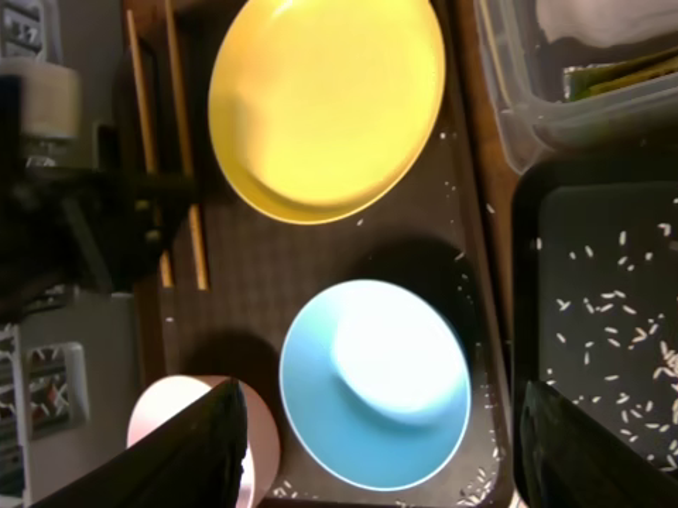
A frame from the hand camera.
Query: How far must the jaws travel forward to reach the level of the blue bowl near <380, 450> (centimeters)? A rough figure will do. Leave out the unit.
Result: 13
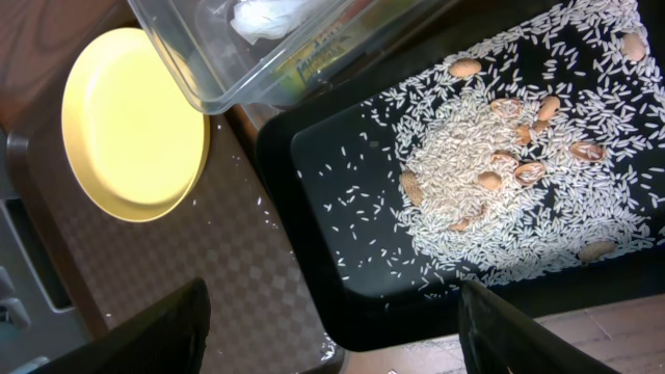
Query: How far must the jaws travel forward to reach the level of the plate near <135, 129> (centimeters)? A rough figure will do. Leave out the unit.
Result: 26
